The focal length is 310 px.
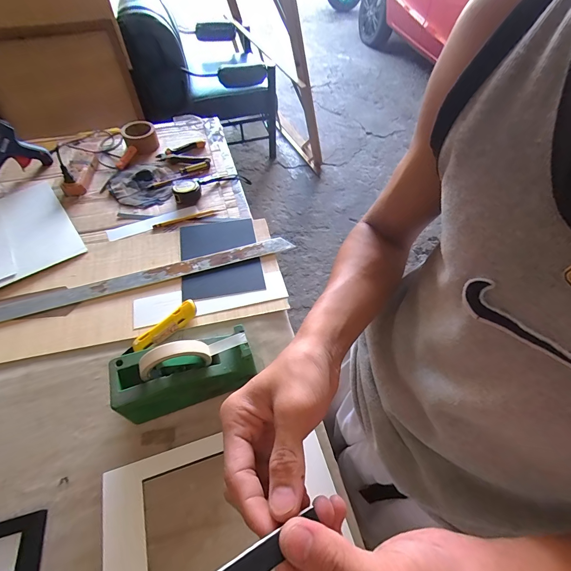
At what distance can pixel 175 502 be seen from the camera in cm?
42.5

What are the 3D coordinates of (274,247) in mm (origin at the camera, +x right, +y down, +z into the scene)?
(-25, -86, 686)

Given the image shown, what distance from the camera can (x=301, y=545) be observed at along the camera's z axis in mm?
147

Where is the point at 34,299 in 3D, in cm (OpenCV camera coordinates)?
(-48.7, 2.7, 59.4)

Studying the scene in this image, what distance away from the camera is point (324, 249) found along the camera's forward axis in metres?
1.772

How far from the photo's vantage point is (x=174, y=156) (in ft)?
2.881

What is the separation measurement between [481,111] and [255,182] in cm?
207.2

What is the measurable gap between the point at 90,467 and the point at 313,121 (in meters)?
2.206

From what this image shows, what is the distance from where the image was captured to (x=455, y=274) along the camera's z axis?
0.726 ft

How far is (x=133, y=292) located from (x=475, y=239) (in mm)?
591

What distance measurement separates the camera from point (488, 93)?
176mm

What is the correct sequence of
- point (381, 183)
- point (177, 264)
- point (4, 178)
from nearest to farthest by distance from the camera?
point (177, 264), point (4, 178), point (381, 183)

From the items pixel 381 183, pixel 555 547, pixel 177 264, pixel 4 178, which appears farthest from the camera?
pixel 381 183

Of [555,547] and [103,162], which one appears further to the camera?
[103,162]

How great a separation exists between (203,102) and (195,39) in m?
0.504

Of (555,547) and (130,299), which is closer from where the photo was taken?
(555,547)

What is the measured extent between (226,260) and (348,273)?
39.5cm

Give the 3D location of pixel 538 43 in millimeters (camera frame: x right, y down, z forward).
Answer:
(129, -124, 157)

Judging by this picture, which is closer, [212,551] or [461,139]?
[461,139]

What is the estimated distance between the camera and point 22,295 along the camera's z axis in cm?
59.7

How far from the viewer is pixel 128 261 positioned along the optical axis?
0.656 m

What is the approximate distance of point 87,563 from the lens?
385 millimetres

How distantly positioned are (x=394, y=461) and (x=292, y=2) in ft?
5.995
